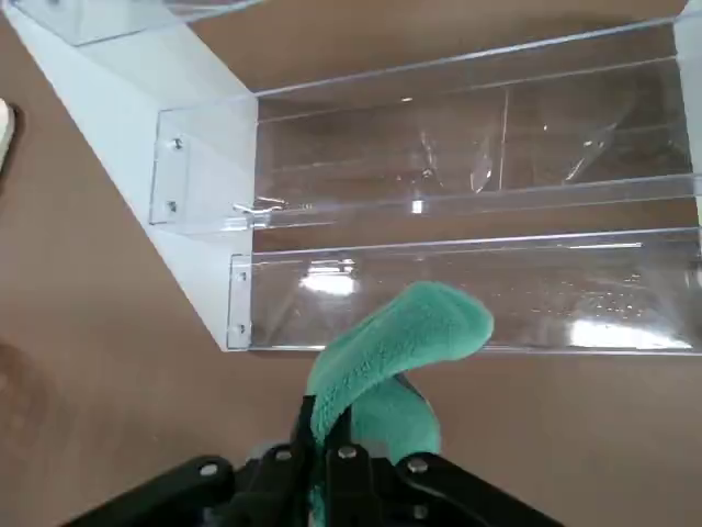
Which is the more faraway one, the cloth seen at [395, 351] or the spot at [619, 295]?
It's the spot at [619, 295].
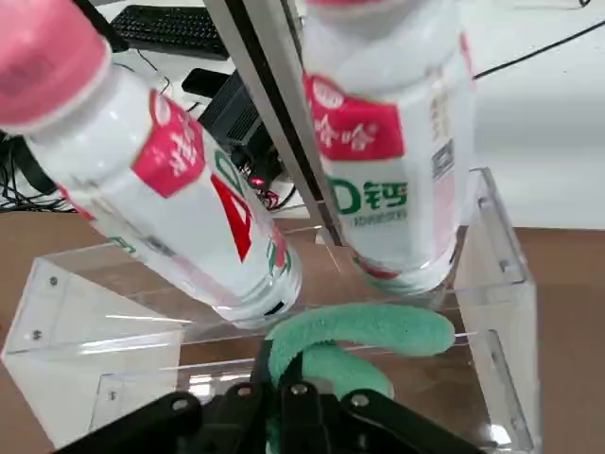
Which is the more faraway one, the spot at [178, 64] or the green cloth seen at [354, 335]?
It's the spot at [178, 64].
